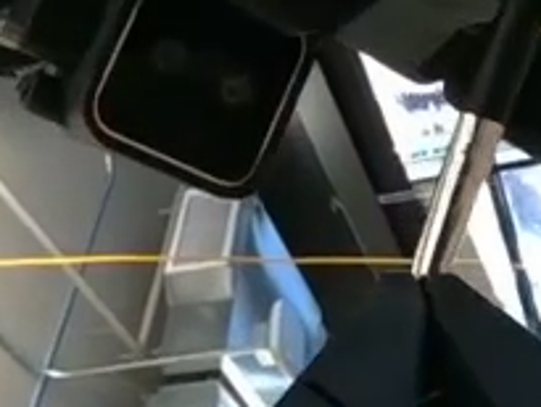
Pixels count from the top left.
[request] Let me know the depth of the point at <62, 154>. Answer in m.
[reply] That's 3.23 meters.
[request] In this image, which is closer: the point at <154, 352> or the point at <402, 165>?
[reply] Looks like the point at <154, 352>.
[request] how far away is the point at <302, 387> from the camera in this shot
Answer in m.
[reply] Estimated at 0.07 meters.
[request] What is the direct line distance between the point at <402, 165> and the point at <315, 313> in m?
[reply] That's roughly 1.01 meters.
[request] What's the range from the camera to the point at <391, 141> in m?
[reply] It's roughly 4.18 meters from the lens.
